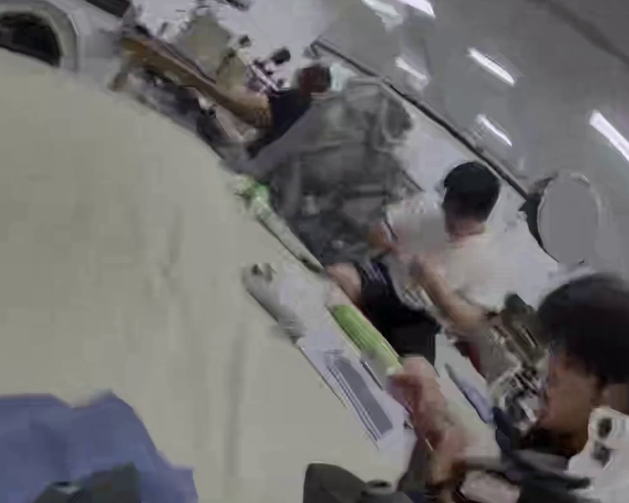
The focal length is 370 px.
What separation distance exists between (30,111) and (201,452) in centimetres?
58.1

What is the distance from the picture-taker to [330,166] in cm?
141.5

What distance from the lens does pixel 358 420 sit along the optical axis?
504 millimetres

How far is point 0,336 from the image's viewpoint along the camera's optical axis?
0.174 meters

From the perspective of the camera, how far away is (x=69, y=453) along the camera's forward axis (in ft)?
0.496

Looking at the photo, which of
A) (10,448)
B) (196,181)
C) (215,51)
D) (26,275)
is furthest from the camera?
(215,51)

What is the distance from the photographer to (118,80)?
122.9 cm

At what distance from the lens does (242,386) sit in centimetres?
35.6

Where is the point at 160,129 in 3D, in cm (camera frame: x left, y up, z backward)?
(44.0, 38.2, -101.3)

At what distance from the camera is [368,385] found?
624 mm

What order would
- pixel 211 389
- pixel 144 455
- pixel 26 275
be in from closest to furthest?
pixel 144 455 → pixel 26 275 → pixel 211 389

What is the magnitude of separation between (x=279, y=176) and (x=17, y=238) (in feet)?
3.966

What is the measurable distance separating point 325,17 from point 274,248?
23.735 ft

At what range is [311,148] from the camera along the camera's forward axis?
1362mm

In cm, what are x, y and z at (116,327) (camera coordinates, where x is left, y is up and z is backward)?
(16.6, -6.2, -27.5)

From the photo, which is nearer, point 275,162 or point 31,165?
point 31,165

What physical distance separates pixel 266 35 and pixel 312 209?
5.955m

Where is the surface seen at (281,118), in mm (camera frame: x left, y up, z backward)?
(121, 573, -1538)

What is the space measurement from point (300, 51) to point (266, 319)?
7.376m

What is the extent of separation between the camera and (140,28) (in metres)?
1.173

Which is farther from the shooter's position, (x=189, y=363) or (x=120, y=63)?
(x=120, y=63)

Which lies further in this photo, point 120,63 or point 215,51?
point 215,51

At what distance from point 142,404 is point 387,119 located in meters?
1.346
